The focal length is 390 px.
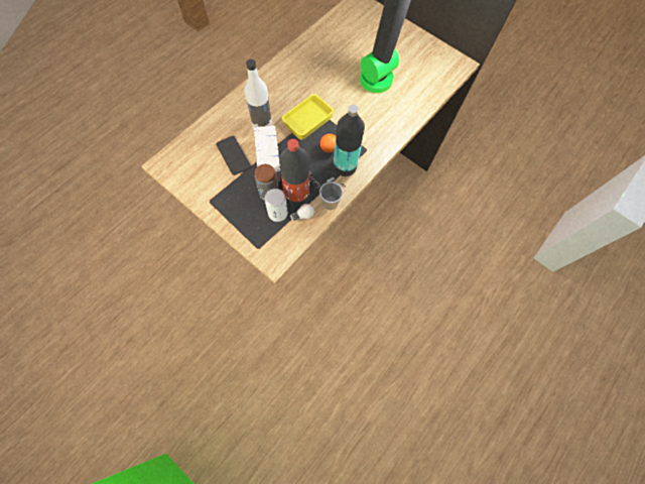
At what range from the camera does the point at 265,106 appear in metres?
1.36

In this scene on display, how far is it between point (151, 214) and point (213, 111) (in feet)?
3.28

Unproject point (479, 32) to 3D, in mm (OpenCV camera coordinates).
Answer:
(612, -817, 1532)

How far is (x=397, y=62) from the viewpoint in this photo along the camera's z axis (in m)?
1.48

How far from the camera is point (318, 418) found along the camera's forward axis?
189.6 centimetres

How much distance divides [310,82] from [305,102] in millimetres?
118

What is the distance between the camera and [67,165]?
2.36m

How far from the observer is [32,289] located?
6.844 ft

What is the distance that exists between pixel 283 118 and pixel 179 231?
108.2 centimetres

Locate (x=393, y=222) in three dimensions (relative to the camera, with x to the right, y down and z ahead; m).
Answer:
(0.413, -0.114, 2.281)

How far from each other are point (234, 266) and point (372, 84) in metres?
1.19

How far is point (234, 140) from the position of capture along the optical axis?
1.45m

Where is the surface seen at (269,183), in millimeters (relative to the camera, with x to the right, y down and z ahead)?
(-170, -190, 1262)

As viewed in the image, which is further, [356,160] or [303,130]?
[303,130]

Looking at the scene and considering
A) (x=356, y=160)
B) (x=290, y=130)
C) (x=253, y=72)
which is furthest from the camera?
(x=290, y=130)

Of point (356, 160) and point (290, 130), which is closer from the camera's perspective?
point (356, 160)

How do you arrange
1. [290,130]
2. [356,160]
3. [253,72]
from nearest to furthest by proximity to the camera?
[253,72], [356,160], [290,130]

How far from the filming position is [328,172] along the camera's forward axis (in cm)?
141.4

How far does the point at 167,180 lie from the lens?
139.6 centimetres

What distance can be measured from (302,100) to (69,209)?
160.1 centimetres

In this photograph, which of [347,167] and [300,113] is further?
[300,113]

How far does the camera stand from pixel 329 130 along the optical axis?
1.49 meters

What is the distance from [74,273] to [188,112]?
118.6 centimetres
